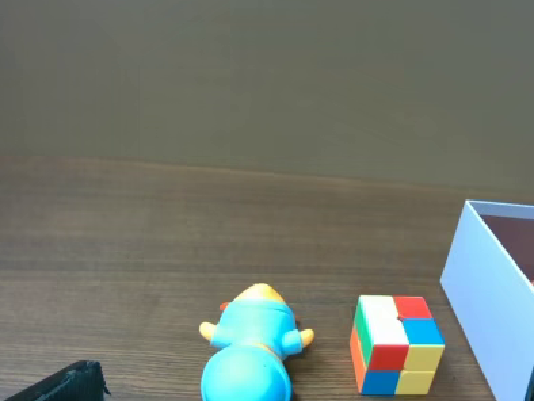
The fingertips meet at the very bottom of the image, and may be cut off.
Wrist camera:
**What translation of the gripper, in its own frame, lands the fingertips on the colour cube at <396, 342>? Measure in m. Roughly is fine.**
right: 0.05 meters; down: 0.12 meters; forward: 0.15 meters

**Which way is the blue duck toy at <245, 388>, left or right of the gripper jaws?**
left

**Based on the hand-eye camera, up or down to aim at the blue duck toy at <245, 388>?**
down

